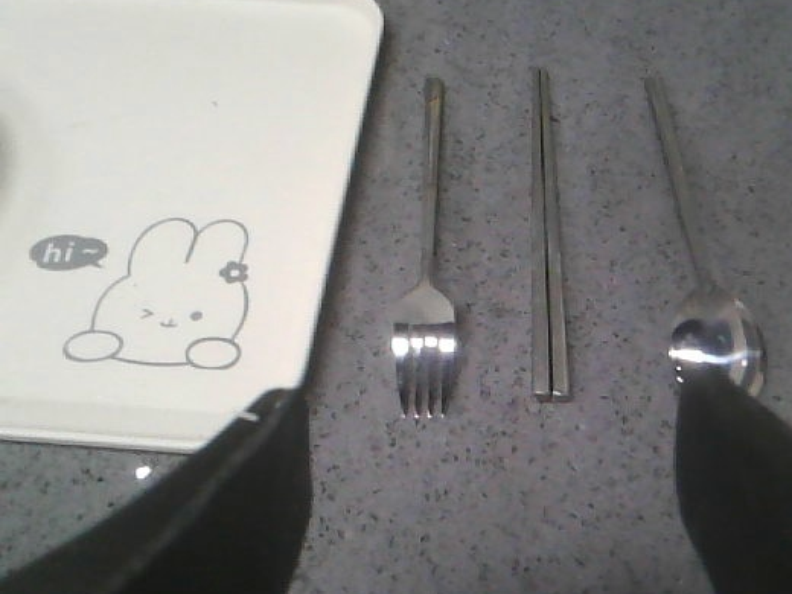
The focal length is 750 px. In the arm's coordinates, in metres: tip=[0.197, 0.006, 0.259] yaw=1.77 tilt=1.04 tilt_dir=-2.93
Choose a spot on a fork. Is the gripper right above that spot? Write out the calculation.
Fork: pixel (424, 319)
Going straight down, the gripper lands: below the picture
Offset right in the picture ≈ -0.031 m
Offset up in the picture ≈ 0.112 m
Picture right, in the arm's axes = (cos(yaw), sin(yaw)) = (cos(1.77), sin(1.77)) = (-0.198, 0.980)
Picture up, in the arm's axes = (-sin(yaw), cos(yaw)) = (-0.980, -0.198)
Move = offset right × picture right + offset up × picture up = -0.031 × (-0.198, 0.980) + 0.112 × (-0.980, -0.198) = (-0.104, -0.053) m
Target = tip + move = (0.197, 0.006) + (-0.104, -0.053) = (0.093, -0.047) m
Distance to move = √((-0.104)² + (-0.053)²) = 0.117 m
Lined up (within 0.02 m)? 0.117 ≥ 0.02, so no
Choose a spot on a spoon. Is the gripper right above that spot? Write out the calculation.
Spoon: pixel (716, 340)
Going straight down, the gripper lands: below the picture
Offset right in the picture ≈ 0.085 m
Offset up in the picture ≈ 0.105 m
Picture right, in the arm's axes = (cos(yaw), sin(yaw)) = (cos(1.77), sin(1.77)) = (-0.198, 0.980)
Picture up, in the arm's axes = (-sin(yaw), cos(yaw)) = (-0.980, -0.198)
Move = offset right × picture right + offset up × picture up = 0.085 × (-0.198, 0.980) + 0.105 × (-0.980, -0.198) = (-0.120, 0.063) m
Target = tip + move = (0.197, 0.006) + (-0.120, 0.063) = (0.077, 0.069) m
Distance to move = √((-0.120)² + 0.063²) = 0.136 m
Lined up (within 0.02 m)? 0.136 ≥ 0.02, so no
